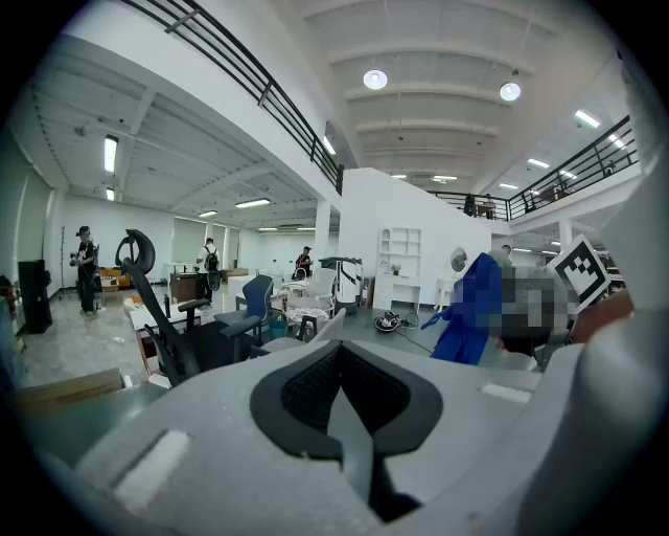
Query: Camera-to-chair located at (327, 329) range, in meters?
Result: Approx. 0.64 metres.
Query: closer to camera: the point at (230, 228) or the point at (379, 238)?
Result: The point at (379, 238).
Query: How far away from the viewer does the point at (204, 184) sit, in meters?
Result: Approx. 2.80 metres.
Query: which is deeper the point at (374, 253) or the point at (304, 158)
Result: The point at (374, 253).
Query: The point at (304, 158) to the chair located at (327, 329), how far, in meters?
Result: Approx. 2.82 metres.
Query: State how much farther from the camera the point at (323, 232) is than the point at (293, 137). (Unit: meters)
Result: Approx. 1.18 metres.
